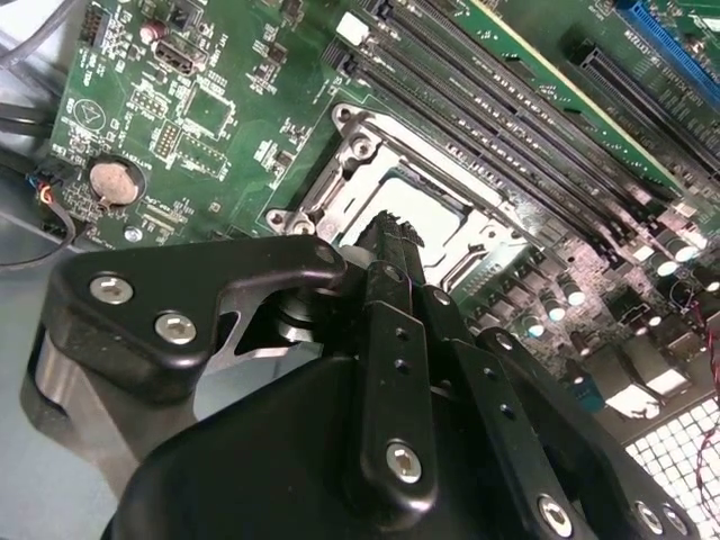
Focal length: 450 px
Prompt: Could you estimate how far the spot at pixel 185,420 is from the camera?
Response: Depth: 7 cm.

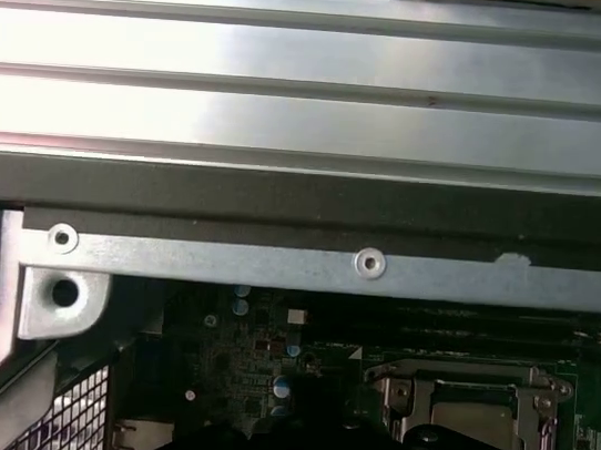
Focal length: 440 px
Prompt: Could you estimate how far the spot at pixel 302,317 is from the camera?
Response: Depth: 20 cm.

